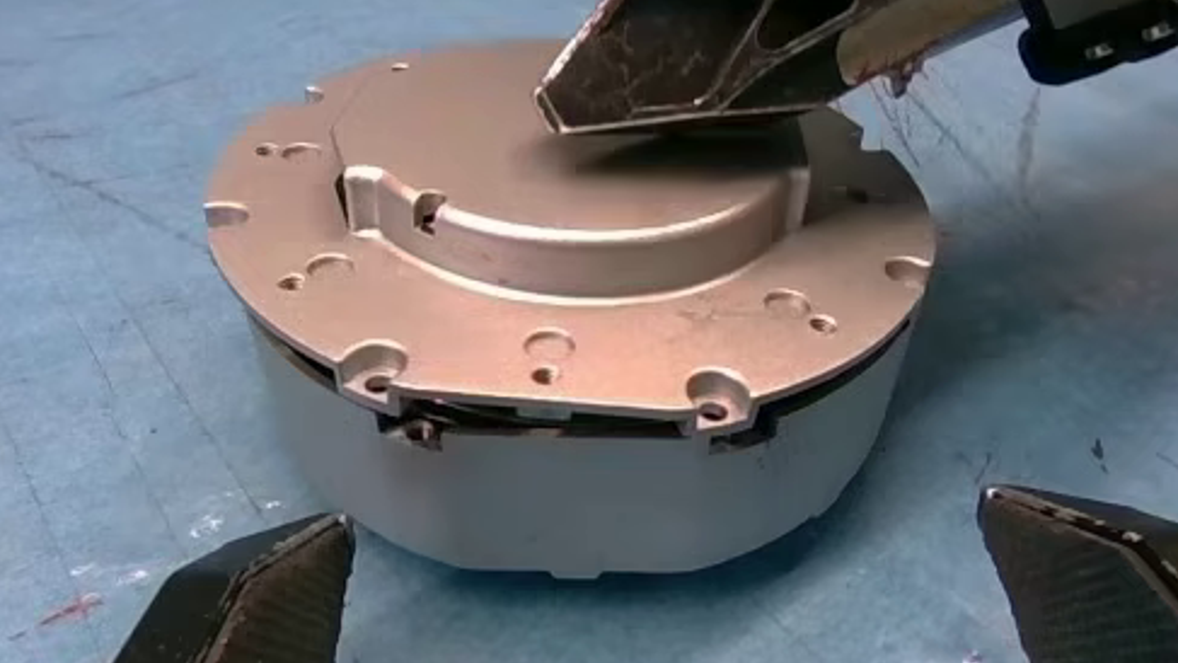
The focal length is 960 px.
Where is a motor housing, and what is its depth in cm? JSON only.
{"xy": [601, 473], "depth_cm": 10.5}
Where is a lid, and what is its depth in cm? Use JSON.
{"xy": [528, 228], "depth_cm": 11.1}
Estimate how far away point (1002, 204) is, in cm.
19.7
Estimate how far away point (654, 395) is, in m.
0.101
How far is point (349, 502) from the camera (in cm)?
12.0
